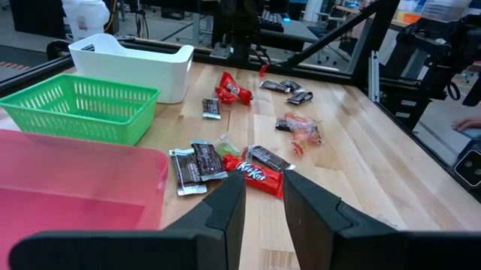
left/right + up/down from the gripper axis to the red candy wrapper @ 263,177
right: 1.4 cm, then down: 9.2 cm
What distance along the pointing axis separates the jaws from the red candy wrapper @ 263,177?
about 16.5 cm
